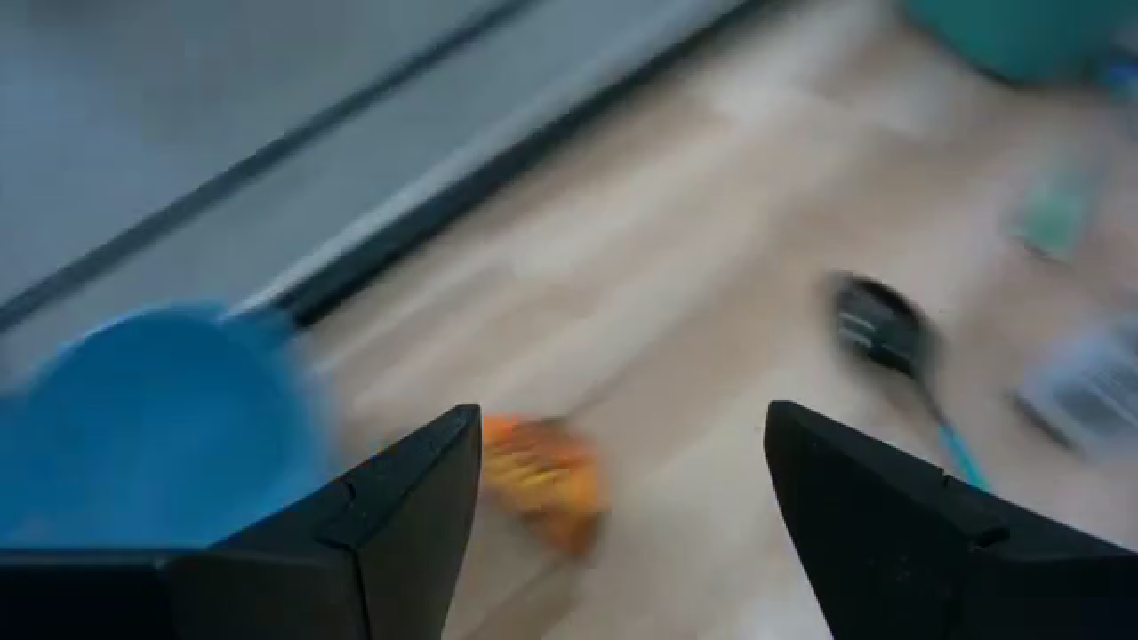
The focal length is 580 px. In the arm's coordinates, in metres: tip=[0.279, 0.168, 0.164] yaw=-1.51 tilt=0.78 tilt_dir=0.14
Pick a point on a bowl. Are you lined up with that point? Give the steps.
Bowl: pixel (152, 424)
Where the gripper would land if it went straight down: (626, 525)
Error right in the picture ≈ -0.231 m
Error up in the picture ≈ 0.045 m
Picture right, in the arm's axes = (cos(yaw), sin(yaw)) = (cos(-1.51), sin(-1.51)) = (0.061, -0.998)
Picture up, in the arm's axes = (-sin(yaw), cos(yaw)) = (0.998, 0.061)
Move = error right × picture right + error up × picture up = -0.231 × (0.061, -0.998) + 0.045 × (0.998, 0.061) = (0.031, 0.233) m
Goal = tip + move = (0.279, 0.168) + (0.031, 0.233) = (0.310, 0.401) m
Length of the move = √(0.031² + 0.233²) = 0.235 m
Lined up (within 0.02 m)? 0.235 ≥ 0.02, so no
